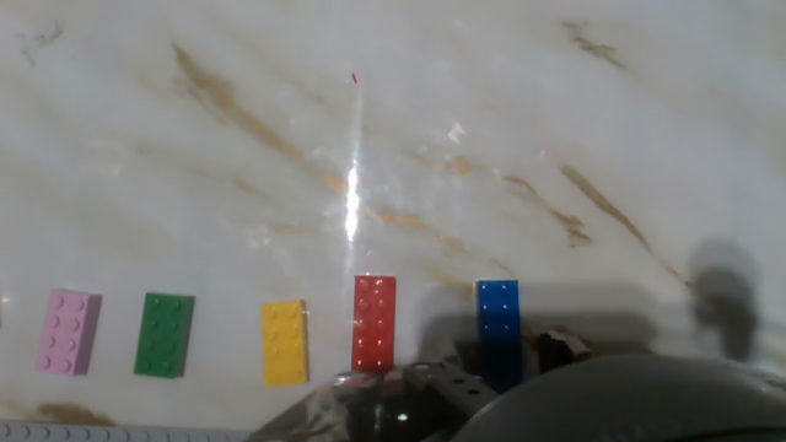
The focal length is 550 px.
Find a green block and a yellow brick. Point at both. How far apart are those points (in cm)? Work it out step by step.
Green block: at (165, 329), depth ≈ 22.1 cm
Yellow brick: at (285, 351), depth ≈ 22.1 cm
Offset in the image plane ≈ 4.8 cm
Depth offset = 22.1 - 22.1 = 0.0 cm
Total distance = √(offset in the image plane² + depth offset²) = √(4.8² + 0.0²) = 4.8 cm
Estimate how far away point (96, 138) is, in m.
0.235
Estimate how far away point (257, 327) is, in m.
0.229
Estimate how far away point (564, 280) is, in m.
0.231
